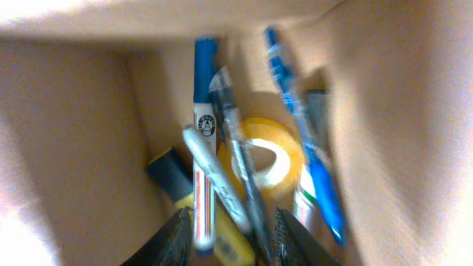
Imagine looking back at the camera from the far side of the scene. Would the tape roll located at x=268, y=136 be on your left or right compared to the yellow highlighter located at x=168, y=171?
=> left
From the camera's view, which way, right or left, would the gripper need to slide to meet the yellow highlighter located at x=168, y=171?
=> left
